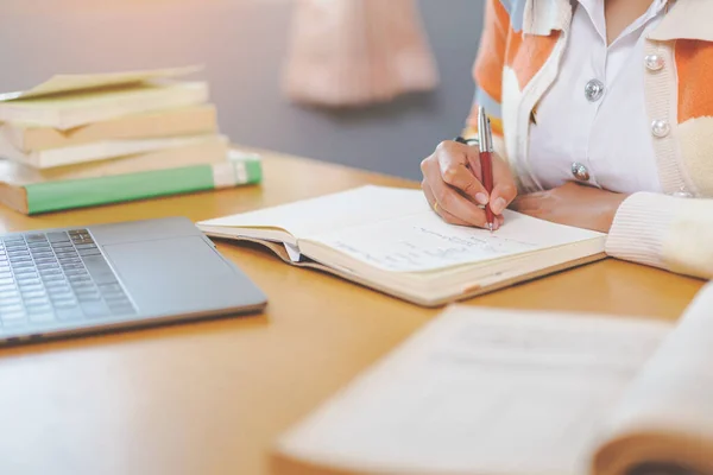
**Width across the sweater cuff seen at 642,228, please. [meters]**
Roughly 0.07 m

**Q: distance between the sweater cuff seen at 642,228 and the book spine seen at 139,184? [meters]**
Roughly 0.58 m

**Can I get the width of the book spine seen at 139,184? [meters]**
Roughly 0.03 m

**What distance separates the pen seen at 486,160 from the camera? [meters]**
Roughly 1.28 m

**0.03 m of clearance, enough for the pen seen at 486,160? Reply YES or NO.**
YES

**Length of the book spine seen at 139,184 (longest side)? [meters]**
Roughly 0.26 m

